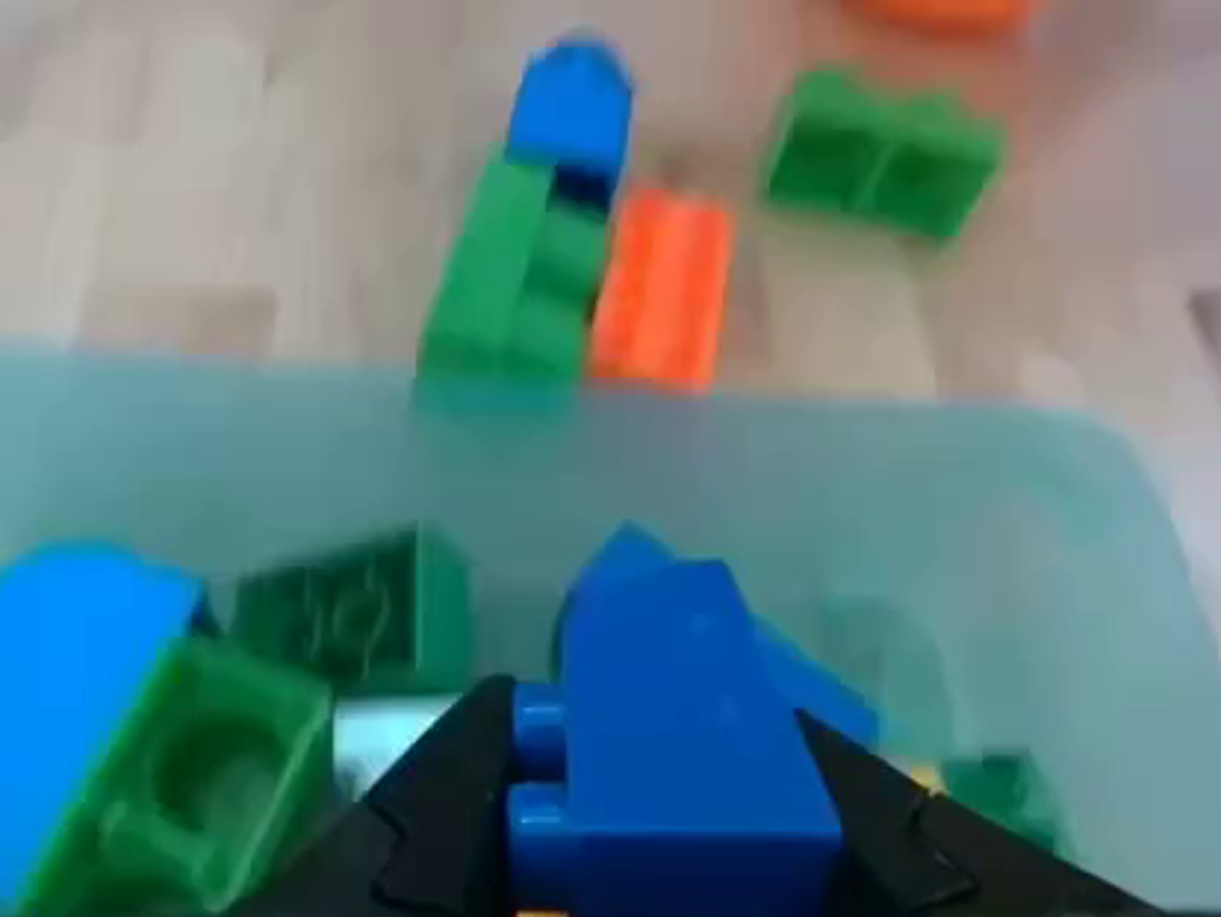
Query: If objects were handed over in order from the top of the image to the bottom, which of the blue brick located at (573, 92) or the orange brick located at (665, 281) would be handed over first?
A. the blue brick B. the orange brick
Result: A.
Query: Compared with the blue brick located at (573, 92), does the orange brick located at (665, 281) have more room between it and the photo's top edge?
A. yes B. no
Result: A.
